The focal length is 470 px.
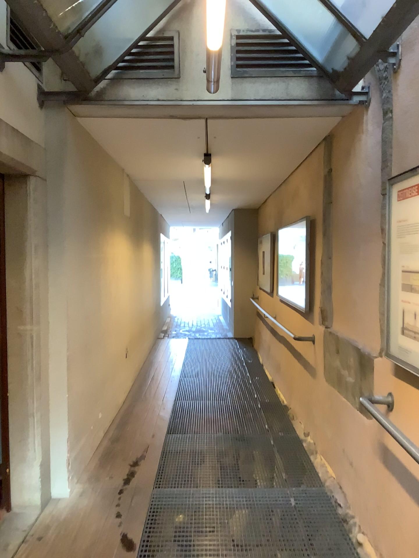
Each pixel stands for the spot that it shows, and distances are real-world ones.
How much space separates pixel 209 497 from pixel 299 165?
3188mm

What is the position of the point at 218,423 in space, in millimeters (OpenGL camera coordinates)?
(76, -1404, -4500)

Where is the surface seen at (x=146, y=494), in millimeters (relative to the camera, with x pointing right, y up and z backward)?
(-433, -1468, -3148)

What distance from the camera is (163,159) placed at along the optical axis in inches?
179

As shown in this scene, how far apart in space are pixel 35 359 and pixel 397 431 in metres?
2.13

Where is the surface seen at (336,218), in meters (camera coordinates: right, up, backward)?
(1.00, 0.47, -3.70)

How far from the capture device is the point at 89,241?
3.65 m

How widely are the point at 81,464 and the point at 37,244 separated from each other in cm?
164

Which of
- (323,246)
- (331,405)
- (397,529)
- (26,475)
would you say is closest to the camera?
(397,529)

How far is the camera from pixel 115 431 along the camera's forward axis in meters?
4.23

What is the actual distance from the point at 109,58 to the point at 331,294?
7.77ft

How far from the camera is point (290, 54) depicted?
3.00 meters

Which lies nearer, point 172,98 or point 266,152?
point 172,98

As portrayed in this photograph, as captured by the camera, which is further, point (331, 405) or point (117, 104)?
point (331, 405)

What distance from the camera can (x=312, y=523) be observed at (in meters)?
2.81

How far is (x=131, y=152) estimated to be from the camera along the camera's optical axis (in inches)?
169

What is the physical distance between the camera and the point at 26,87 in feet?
8.67

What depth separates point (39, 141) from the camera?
286 cm

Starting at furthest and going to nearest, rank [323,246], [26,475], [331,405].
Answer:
[323,246] → [331,405] → [26,475]

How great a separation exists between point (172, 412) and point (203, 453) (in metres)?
1.06

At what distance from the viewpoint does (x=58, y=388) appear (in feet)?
10.2

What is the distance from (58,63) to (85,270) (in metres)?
1.51

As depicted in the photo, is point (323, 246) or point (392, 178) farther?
point (323, 246)
